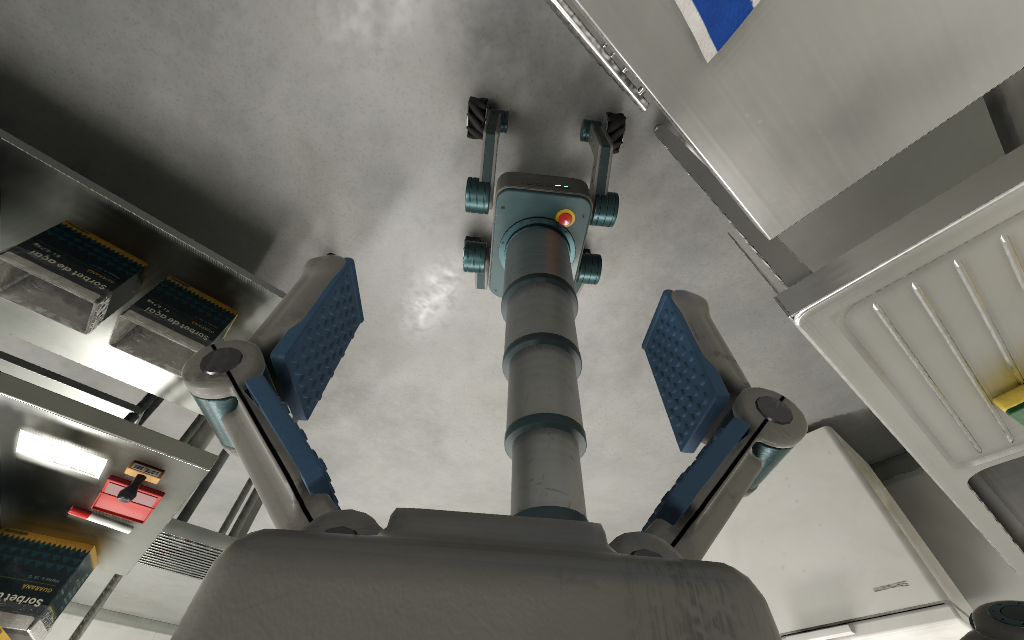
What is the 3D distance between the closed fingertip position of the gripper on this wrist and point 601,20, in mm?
370

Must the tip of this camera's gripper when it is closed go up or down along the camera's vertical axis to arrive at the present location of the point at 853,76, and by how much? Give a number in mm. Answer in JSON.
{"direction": "up", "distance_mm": 230}

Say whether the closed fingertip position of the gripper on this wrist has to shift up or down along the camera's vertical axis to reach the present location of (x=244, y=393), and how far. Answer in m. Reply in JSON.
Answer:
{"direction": "down", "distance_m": 0.021}

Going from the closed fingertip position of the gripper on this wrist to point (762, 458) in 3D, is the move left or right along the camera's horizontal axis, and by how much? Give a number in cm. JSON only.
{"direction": "right", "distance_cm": 5.8}

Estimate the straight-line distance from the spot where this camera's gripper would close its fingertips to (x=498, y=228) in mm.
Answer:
915

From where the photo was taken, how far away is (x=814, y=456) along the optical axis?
1986 millimetres

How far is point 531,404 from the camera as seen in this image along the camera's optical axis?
0.603 metres

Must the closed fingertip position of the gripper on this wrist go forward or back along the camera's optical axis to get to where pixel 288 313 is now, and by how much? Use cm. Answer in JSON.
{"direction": "back", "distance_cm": 3.4}

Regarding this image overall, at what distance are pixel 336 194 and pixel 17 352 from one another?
1892 millimetres

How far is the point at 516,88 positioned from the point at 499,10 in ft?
0.606

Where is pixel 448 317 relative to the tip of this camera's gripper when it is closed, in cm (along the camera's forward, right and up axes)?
(158.4, -26.4, 0.5)

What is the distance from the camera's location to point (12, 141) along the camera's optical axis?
1002 mm

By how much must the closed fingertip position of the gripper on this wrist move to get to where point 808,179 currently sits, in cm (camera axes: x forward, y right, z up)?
(32.5, 33.3, 15.2)

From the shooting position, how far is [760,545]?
1.956 meters

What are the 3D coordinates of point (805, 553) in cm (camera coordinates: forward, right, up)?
(181.0, 129.1, -102.7)

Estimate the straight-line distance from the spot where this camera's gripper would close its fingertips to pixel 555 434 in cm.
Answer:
46.9

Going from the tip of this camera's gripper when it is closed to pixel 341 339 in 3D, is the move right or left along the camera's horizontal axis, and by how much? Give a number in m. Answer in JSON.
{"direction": "left", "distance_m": 0.049}

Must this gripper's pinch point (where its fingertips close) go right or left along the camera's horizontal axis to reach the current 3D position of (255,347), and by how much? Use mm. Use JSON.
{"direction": "left", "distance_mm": 56}

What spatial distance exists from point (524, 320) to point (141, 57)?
136.5 centimetres

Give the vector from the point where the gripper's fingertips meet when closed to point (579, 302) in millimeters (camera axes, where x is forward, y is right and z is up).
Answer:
(1515, 272, 64)
